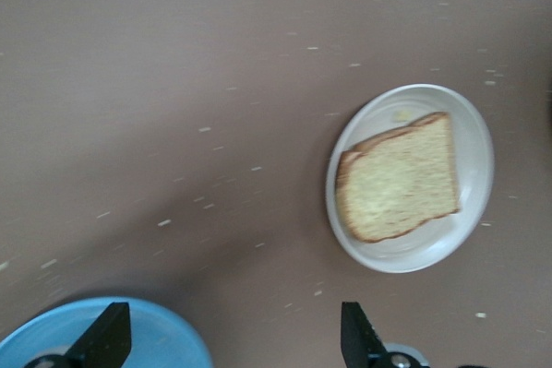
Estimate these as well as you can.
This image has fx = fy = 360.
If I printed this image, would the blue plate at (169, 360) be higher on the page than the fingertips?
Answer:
No.
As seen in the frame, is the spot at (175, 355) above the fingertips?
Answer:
No.
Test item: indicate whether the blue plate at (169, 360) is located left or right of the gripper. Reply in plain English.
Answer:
Left, judging by the image.
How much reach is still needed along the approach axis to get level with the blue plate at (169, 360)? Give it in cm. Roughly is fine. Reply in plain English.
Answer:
Roughly 17 cm.
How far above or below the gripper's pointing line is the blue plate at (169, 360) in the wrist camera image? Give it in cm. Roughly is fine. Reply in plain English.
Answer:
Go 14 cm down.
